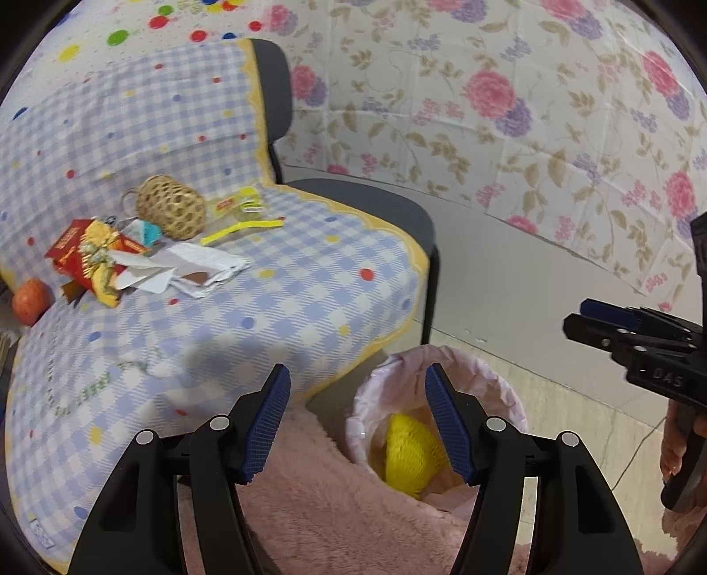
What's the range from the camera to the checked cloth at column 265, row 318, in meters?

0.212 meters

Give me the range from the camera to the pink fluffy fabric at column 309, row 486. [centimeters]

17.9 centimeters

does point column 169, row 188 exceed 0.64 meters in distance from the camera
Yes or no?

no

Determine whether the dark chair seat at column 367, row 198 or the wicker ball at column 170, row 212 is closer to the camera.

the wicker ball

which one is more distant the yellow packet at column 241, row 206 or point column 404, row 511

the yellow packet at column 241, row 206

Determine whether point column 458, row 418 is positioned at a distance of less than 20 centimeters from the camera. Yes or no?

yes

